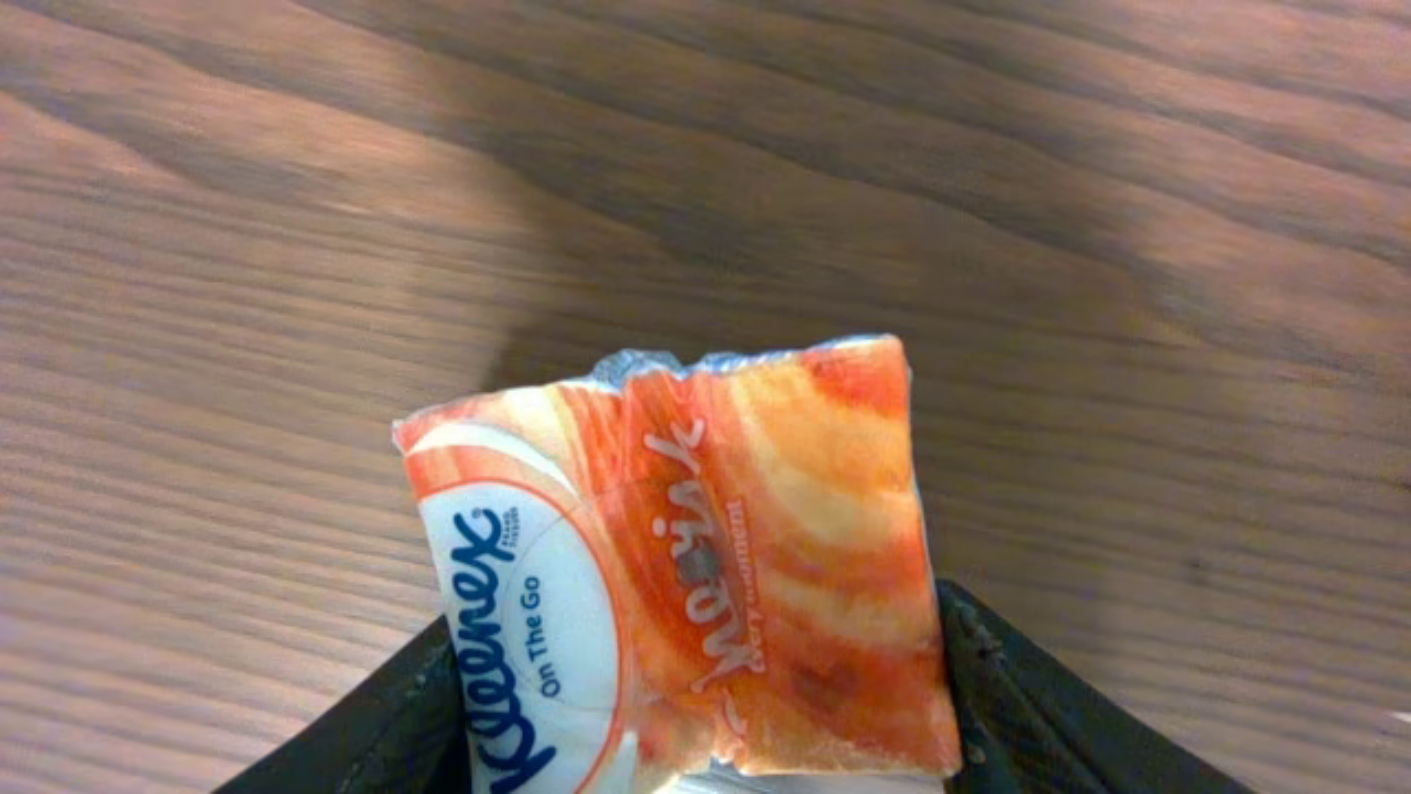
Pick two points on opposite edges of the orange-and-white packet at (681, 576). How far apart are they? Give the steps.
True size ≈ 5.3 cm
Edge pixels: (445, 609), (923, 543)
Apparent size = √((923 - 445)² + (609 - 543)²) = 483 px
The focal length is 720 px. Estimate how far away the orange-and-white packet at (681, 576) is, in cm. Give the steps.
Depth = focal length · true size / apparent size = 720 · 5.3 / 483 = 7.9 cm
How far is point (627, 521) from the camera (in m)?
0.080
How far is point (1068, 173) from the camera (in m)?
0.120
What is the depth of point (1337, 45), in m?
0.121
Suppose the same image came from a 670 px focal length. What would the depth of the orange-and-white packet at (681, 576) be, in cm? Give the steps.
Depth = focal length · true size / apparent size = 670 · 5.3 / 483 = 7.4 cm
